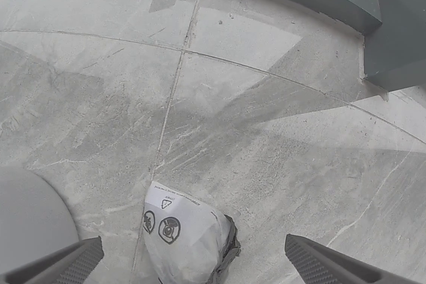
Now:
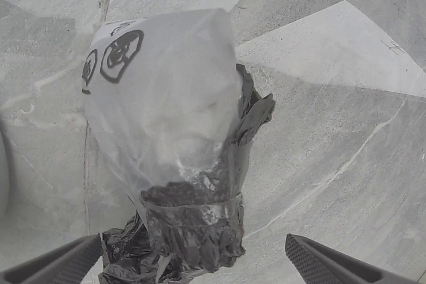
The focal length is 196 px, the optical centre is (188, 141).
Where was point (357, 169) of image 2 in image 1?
hidden
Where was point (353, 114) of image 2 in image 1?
[317, 226]
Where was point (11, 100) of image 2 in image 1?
[87, 215]
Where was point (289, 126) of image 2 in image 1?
[265, 240]
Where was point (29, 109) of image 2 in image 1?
[100, 223]
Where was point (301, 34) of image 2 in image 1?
[275, 183]
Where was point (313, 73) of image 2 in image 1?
[283, 206]
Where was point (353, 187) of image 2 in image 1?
hidden
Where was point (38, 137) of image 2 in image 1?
[104, 240]
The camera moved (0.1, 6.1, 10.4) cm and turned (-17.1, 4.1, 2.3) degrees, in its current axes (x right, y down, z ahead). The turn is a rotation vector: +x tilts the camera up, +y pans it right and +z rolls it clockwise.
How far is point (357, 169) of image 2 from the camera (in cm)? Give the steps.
In image 1: hidden, so can't triangulate
Estimated depth ≈ 17.6 cm
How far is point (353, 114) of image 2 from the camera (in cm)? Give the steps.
In image 1: (317, 226)
Lens distortion: too large to triangulate
Estimated depth ≈ 15.4 cm
